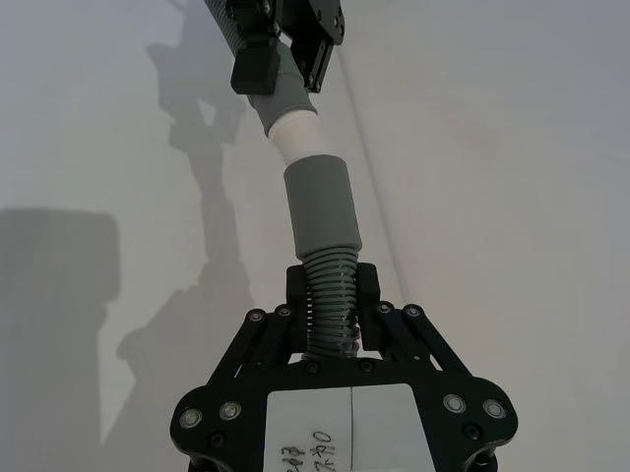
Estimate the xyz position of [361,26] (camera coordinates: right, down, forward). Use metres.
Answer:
(0.069, -0.322, 0.589)

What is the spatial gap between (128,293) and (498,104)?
452 mm

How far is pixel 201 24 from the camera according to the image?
334 millimetres

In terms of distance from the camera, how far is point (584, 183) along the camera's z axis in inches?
15.74

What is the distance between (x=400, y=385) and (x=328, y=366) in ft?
0.07

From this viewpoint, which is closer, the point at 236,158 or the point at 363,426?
the point at 363,426

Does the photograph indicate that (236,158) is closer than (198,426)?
No

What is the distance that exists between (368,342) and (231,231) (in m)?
0.16

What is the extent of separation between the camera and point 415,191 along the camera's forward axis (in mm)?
527

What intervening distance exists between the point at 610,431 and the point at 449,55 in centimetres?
46.4

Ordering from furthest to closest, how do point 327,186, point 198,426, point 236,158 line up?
point 236,158
point 327,186
point 198,426

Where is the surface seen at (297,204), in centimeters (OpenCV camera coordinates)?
(-0.9, -1.4, 17.3)

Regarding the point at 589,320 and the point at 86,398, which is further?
the point at 589,320

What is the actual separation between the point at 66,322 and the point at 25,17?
0.18 meters

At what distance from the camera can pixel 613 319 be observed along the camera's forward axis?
374mm

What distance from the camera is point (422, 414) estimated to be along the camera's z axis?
108 mm

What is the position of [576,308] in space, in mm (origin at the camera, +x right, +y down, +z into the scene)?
(268, 75, 395)

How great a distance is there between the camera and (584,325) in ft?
1.28

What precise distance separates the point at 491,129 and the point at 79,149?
0.44m

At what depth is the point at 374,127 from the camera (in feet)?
1.68

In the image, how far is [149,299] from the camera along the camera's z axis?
226 mm

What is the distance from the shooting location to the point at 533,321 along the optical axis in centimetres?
42.2

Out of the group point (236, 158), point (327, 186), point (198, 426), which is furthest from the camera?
point (236, 158)
